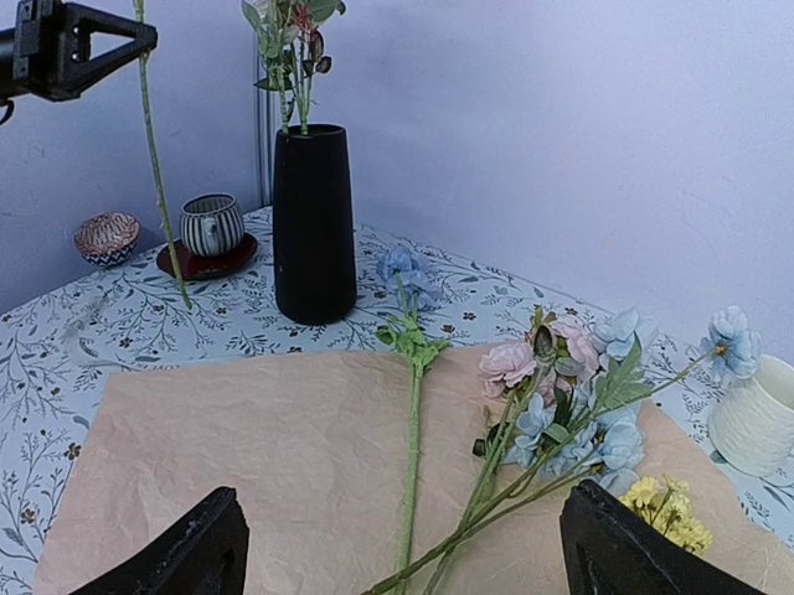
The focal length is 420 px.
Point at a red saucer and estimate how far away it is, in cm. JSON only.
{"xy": [196, 269], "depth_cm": 55.5}
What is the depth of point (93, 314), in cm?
45.7
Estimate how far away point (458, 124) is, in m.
0.570
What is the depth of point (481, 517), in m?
0.261
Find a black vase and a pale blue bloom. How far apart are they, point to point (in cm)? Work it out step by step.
Black vase: pixel (313, 203), depth ≈ 40.4 cm
Pale blue bloom: pixel (737, 343), depth ≈ 26.7 cm
Gap in the image plane ≈ 38.4 cm
Depth gap = 40.4 - 26.7 = 13.7 cm
Total distance = sqrt(gap in the image plane^2 + depth gap^2) = sqrt(38.4^2 + 13.7^2) = 40.8 cm
